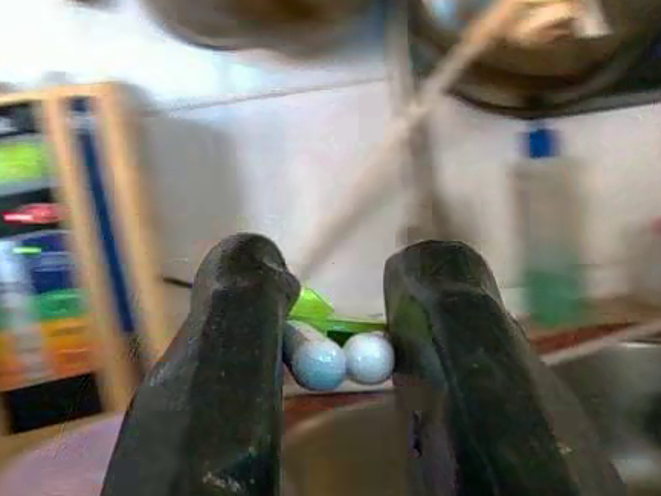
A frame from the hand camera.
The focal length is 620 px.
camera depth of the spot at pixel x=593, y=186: 0.704 m
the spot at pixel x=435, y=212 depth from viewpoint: 0.646 m
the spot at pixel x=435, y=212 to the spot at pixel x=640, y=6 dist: 0.266 m
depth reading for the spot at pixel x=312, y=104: 0.601 m
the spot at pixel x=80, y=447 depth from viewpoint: 0.388 m
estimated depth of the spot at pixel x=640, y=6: 0.578 m
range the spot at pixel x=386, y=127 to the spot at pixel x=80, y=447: 0.409 m
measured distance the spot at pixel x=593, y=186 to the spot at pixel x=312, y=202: 0.327 m
